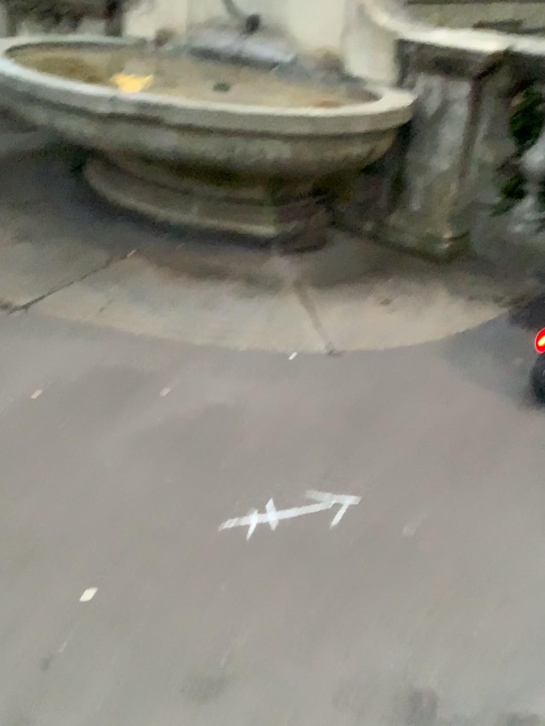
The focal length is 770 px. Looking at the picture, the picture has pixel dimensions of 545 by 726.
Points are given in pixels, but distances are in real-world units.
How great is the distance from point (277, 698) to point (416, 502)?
87cm

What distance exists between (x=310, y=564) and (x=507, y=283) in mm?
2473

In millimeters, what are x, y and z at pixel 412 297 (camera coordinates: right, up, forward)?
(687, 321, 3816)

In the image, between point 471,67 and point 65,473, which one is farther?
point 471,67

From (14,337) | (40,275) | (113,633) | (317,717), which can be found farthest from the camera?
(40,275)

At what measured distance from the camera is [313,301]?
145 inches

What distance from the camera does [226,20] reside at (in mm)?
4774

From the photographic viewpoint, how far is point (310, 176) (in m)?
3.80

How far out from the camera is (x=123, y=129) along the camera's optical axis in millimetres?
3611

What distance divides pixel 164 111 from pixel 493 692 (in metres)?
2.74

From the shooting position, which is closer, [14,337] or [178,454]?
[178,454]

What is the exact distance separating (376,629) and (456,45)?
2826 millimetres

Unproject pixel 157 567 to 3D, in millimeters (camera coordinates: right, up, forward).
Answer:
(-301, -534, 1994)

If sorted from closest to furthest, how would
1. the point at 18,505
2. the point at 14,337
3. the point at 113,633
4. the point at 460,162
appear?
the point at 113,633 → the point at 18,505 → the point at 14,337 → the point at 460,162

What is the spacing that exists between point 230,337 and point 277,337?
20 centimetres

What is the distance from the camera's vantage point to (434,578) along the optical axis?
6.79ft

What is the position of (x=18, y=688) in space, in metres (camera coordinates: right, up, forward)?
(-0.54, -0.69, 1.62)

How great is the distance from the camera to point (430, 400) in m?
2.95

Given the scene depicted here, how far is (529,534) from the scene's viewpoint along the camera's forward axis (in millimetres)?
2263

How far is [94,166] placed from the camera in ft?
15.2

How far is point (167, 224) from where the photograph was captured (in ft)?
14.6

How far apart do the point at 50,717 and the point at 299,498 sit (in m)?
0.98

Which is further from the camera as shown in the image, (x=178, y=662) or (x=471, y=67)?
(x=471, y=67)
